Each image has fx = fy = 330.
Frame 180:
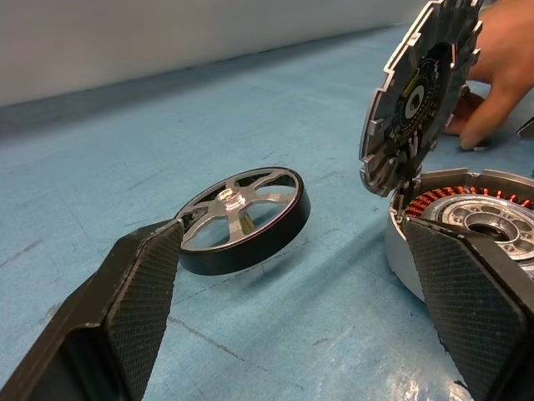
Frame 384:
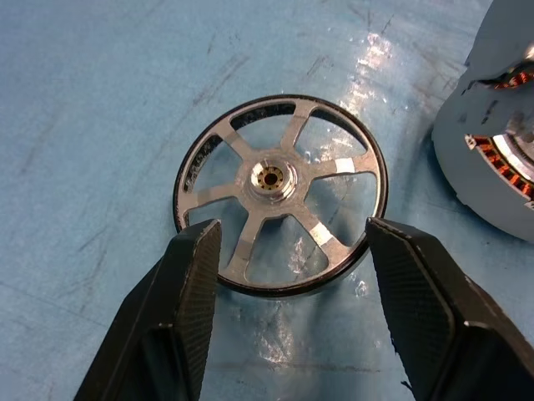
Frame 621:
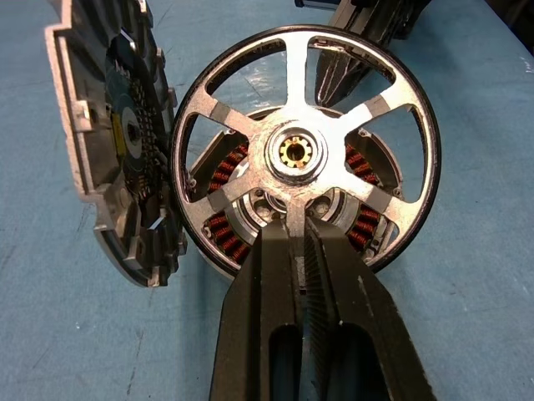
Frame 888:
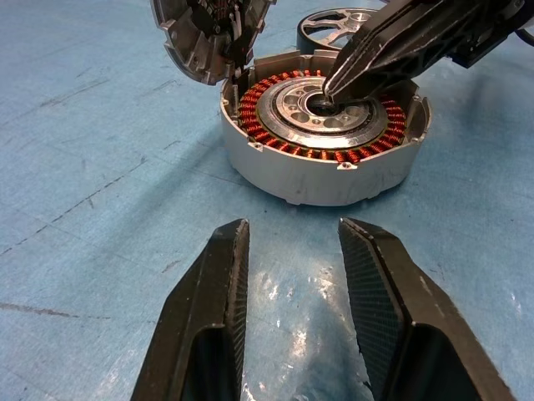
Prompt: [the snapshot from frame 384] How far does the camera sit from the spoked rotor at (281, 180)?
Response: roughly 12.2 centimetres

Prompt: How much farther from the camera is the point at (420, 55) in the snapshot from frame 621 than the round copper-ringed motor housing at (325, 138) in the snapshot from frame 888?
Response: 9.2 centimetres

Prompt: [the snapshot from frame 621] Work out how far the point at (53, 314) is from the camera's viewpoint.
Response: roughly 15.5 centimetres

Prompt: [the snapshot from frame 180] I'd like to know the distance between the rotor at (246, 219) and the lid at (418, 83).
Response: roughly 10.6 centimetres

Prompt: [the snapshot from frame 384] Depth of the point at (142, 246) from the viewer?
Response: roughly 13.8 centimetres

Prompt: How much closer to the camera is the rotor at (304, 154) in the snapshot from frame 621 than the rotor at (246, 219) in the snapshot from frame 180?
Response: 7.6 centimetres

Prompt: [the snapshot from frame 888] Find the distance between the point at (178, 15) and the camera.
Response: roughly 10.8 centimetres

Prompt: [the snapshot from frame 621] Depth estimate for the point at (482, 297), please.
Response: roughly 13.8 centimetres

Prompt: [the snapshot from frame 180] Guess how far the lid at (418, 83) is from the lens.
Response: roughly 14.1 centimetres

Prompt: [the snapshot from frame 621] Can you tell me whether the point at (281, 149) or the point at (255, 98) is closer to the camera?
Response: the point at (281, 149)

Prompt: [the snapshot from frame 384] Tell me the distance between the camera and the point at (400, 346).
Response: roughly 8.2 centimetres

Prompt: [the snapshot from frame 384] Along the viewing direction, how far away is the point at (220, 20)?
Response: roughly 19.7 centimetres

